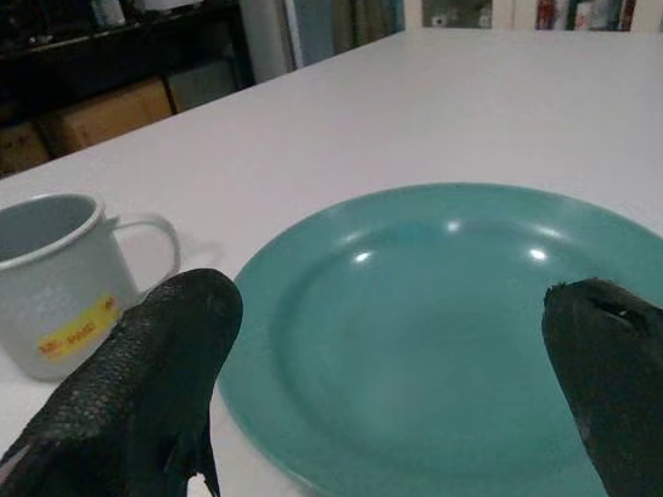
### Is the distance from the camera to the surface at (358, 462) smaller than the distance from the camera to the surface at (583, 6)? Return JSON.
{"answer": true}

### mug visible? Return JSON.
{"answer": true}

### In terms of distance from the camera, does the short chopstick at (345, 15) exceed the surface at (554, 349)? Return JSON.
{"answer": null}

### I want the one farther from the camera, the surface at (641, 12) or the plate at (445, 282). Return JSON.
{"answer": "surface at (641, 12)"}

